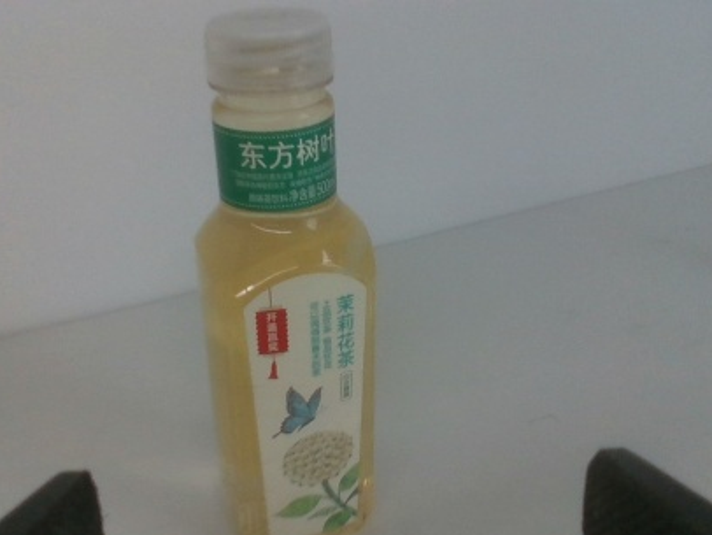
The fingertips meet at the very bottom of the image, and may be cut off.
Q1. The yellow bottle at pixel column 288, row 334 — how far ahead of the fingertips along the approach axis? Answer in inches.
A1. 6.1 inches.

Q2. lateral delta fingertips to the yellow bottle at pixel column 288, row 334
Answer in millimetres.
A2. 15 millimetres left.

